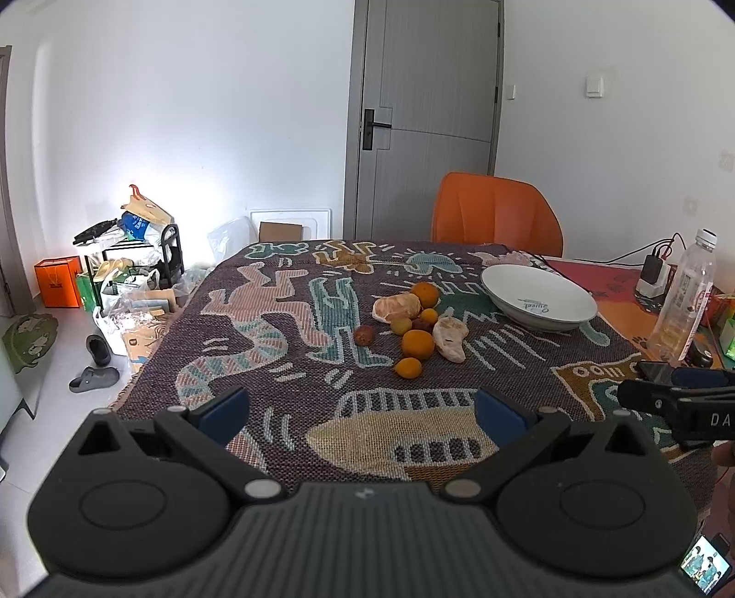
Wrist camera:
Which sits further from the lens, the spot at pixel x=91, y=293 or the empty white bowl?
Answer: Looks like the spot at pixel x=91, y=293.
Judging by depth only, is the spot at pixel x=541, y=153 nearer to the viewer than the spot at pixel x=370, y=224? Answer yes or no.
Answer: Yes
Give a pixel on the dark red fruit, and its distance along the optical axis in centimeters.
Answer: x=364, y=336, 40.4 centimetres
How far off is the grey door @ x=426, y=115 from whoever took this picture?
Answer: 168.0 centimetres, roughly.
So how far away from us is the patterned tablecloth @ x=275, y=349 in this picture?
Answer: 38.5 centimetres.
